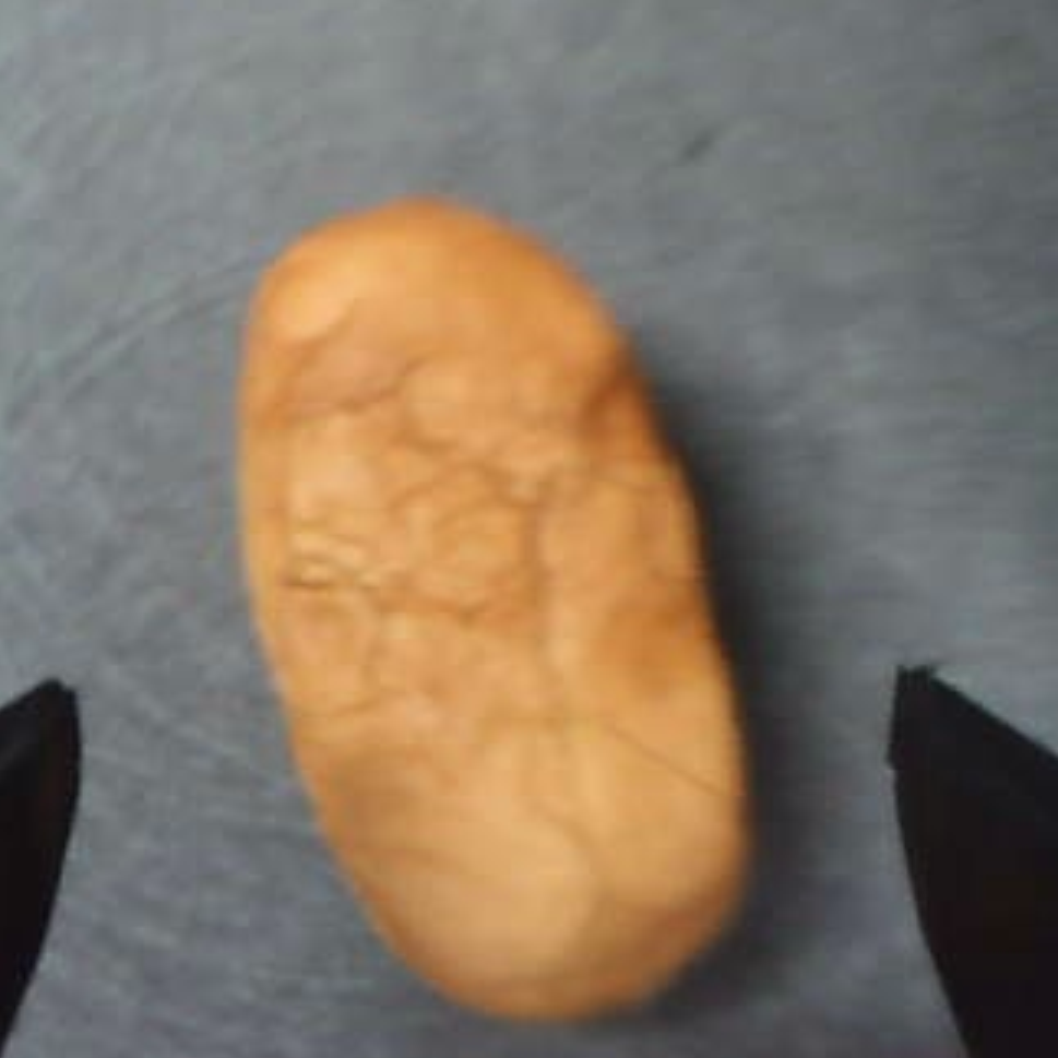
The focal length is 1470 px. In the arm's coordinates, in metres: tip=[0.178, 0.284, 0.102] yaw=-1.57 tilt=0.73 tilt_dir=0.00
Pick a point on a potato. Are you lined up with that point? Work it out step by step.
Potato: pixel (492, 610)
Where the gripper would land if lowered vertically: (491, 763)
Offset right in the image ≈ 0.000 m
Offset up in the image ≈ 0.016 m
Image right, in the arm's axes = (cos(yaw), sin(yaw)) = (cos(-1.57), sin(-1.57)) = (0.001, -1.000)
Image up, in the arm's axes = (-sin(yaw), cos(yaw)) = (1.000, 0.001)
Move = offset right × image right + offset up × image up = 0.000 × (0.001, -1.000) + 0.016 × (1.000, 0.001) = (0.016, 0.000) m
New position = tip + move = (0.178, 0.284) + (0.016, 0.000) = (0.194, 0.284) m
Length of the move = √(0.016² + 0.000²) = 0.016 m
Lined up (within 0.02 m)? 0.016 < 0.02, so yes
